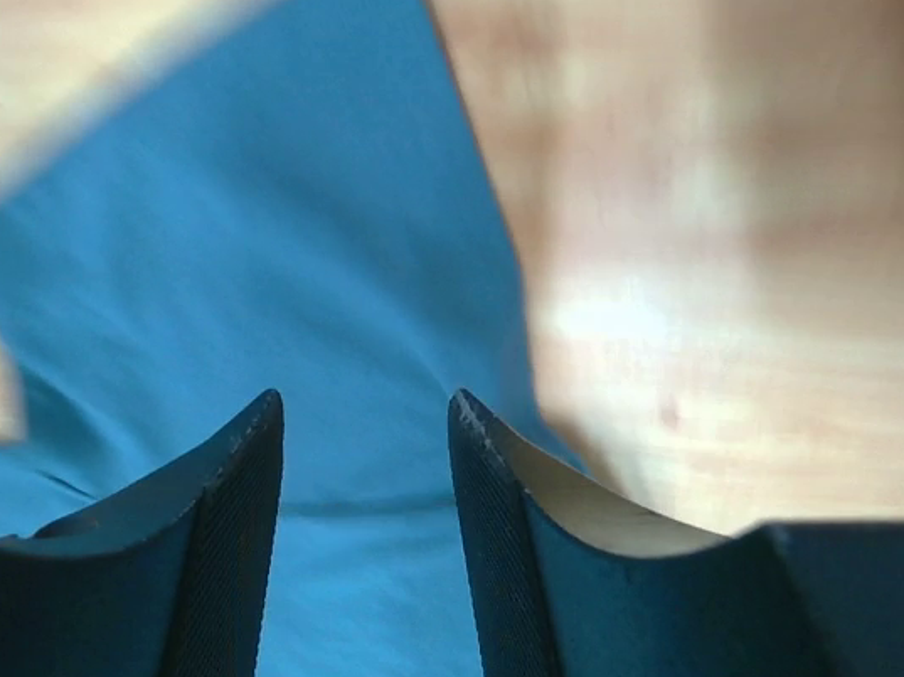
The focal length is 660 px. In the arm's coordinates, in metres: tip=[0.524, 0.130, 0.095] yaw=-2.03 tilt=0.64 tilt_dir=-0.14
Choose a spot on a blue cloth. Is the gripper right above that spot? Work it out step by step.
Blue cloth: pixel (280, 221)
Where the gripper would land: (417, 323)
Gap right in the picture ≈ -0.046 m
Gap up in the picture ≈ 0.032 m
Picture right, in the arm's axes = (cos(yaw), sin(yaw)) = (cos(-2.03), sin(-2.03)) = (-0.443, -0.896)
Picture up, in the arm's axes = (-sin(yaw), cos(yaw)) = (0.896, -0.443)
Move = gap right × picture right + gap up × picture up = -0.046 × (-0.443, -0.896) + 0.032 × (0.896, -0.443) = (0.049, 0.027) m
Target = tip + move = (0.524, 0.130) + (0.049, 0.027) = (0.573, 0.157) m
Length of the move = √(0.049² + 0.027²) = 0.056 m
Lined up (within 0.02 m)? 0.056 ≥ 0.02, so no
